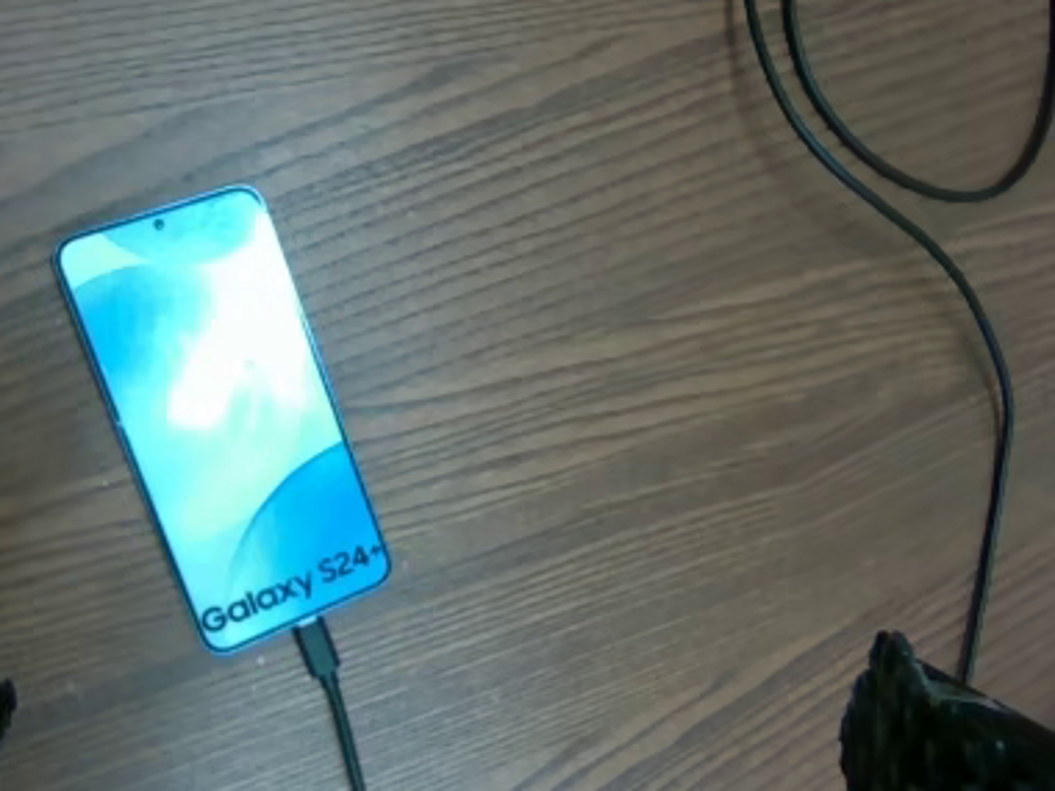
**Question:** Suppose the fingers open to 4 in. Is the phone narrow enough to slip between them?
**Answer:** yes

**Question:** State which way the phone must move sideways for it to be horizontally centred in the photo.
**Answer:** right

